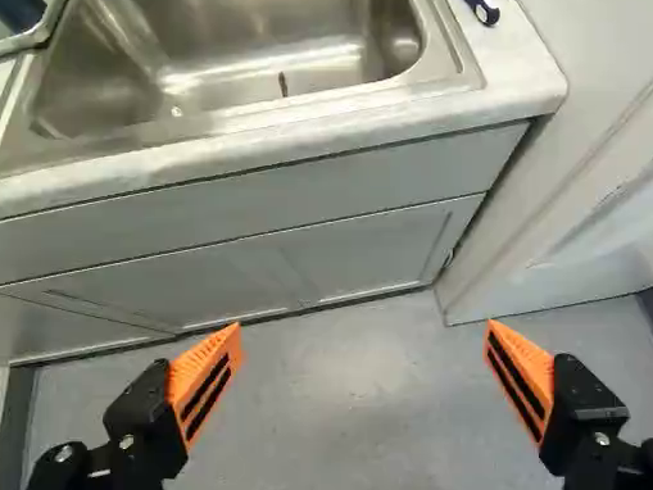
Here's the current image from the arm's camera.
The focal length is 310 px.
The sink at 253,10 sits sixty-six centimetres from the camera.
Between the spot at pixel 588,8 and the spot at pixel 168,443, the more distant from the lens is the spot at pixel 588,8.
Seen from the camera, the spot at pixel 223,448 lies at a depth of one hundred two centimetres.
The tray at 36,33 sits forty-nine centimetres from the camera.
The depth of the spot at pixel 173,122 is thirty-nine centimetres.
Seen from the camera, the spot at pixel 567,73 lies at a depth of thirty-three centimetres.
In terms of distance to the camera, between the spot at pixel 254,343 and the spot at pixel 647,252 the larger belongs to the spot at pixel 254,343.
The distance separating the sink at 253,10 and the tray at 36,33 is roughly thirty-six centimetres.
